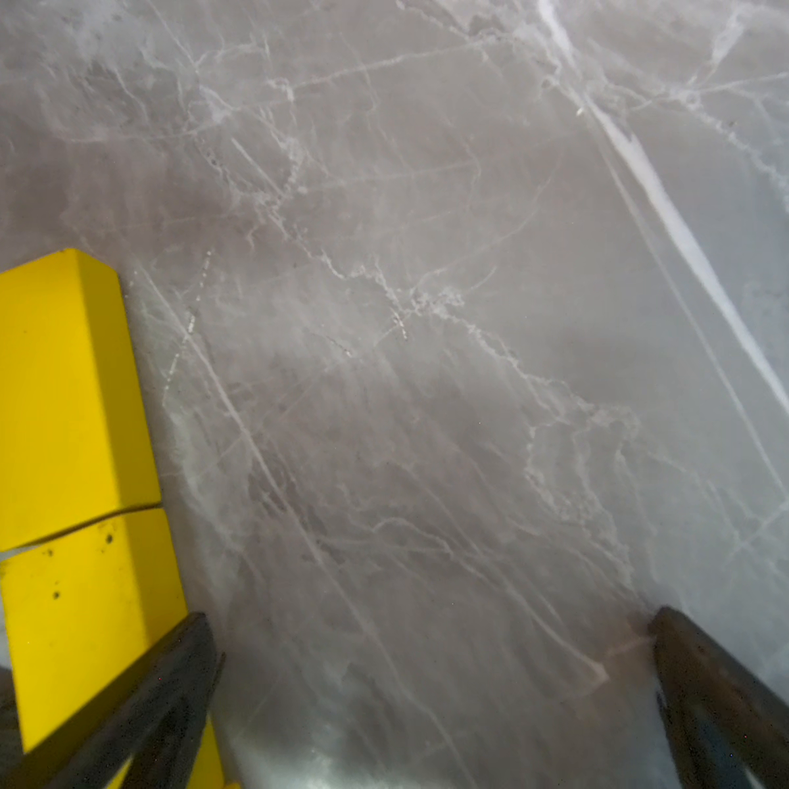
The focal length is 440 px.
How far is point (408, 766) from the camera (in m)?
0.099
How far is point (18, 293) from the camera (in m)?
0.107
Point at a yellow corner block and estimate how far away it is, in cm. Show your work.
Location: (63, 431)
Edge pixels: (27, 263), (78, 525)
Size in the image = sqrt((78 - 27)**2 + (525 - 263)**2) = 267 px
True size ~ 6.1 cm
Distance = focal length * true size / size in the image = 440 * 6.1 / 267 = 10.1 cm
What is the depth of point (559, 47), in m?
0.125
